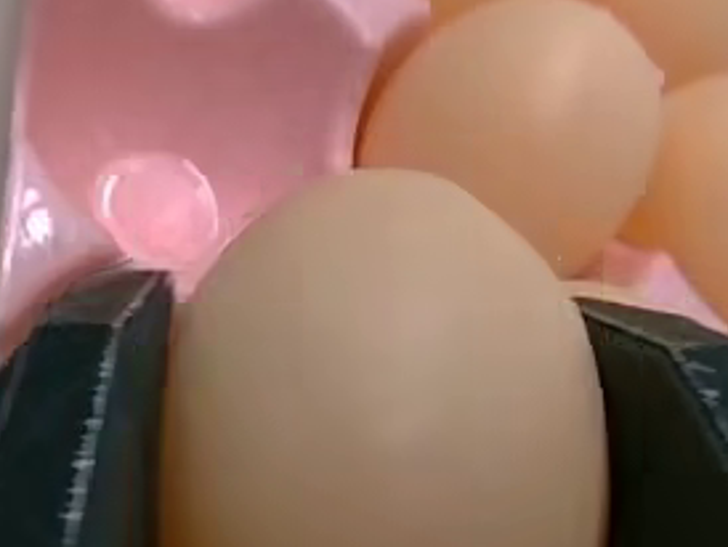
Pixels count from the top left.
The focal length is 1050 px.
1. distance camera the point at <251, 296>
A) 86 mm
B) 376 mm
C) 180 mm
A
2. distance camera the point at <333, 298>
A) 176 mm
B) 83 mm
B
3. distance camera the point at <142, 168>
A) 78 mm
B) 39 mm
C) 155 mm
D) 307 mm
C
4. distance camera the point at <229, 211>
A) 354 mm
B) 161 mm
B
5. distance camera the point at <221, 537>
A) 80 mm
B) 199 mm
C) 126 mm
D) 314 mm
A
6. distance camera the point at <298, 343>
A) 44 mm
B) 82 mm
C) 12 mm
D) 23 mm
B
